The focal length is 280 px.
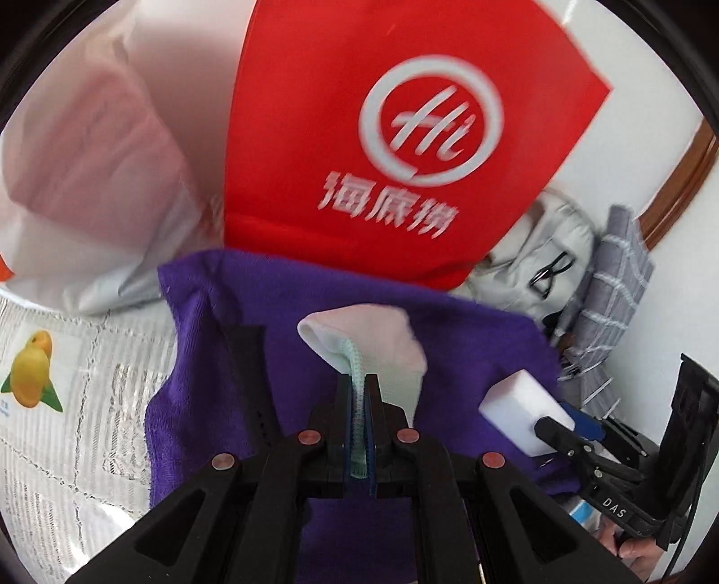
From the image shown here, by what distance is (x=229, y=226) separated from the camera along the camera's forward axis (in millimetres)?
184

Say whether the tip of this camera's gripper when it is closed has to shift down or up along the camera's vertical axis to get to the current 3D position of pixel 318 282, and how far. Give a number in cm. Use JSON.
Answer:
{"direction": "up", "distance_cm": 5.6}

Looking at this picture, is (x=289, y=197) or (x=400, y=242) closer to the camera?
(x=289, y=197)

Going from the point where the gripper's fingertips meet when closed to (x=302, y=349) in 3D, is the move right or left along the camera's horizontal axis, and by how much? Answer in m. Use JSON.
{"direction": "left", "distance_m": 0.037}

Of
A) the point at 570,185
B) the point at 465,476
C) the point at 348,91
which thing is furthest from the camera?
the point at 570,185

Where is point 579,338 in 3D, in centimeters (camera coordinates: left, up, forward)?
(-24.1, -2.9, 22.4)

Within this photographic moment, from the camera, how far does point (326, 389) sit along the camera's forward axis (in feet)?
0.608

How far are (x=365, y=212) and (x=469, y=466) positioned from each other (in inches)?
6.41

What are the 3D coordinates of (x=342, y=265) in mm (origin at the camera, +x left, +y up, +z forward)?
(10, 38, 219)

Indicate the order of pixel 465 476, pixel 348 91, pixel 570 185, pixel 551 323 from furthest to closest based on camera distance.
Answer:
pixel 551 323 → pixel 570 185 → pixel 348 91 → pixel 465 476

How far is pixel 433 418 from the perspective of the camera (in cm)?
20.1

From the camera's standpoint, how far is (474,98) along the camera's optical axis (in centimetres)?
10.9

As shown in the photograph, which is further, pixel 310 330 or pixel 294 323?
pixel 294 323

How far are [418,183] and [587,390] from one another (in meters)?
0.286

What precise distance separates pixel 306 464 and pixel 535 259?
0.972 ft

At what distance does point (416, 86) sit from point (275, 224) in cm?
13.1

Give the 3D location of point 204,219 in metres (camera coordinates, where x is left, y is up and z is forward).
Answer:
(0.121, 0.075, 0.189)

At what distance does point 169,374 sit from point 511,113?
10.79 inches

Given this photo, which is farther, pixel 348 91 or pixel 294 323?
pixel 294 323

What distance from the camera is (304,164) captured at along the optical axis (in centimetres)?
14.7

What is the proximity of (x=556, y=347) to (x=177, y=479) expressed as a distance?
36.1 cm

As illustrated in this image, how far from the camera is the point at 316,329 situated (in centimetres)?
14.1

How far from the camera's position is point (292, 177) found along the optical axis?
15.4 cm

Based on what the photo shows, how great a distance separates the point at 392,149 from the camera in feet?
0.459

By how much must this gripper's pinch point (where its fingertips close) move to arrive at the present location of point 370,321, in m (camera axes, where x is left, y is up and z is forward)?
(-0.009, 0.030, 0.025)

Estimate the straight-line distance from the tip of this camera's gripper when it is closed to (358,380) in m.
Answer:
0.014

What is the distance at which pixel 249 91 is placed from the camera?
0.103 m
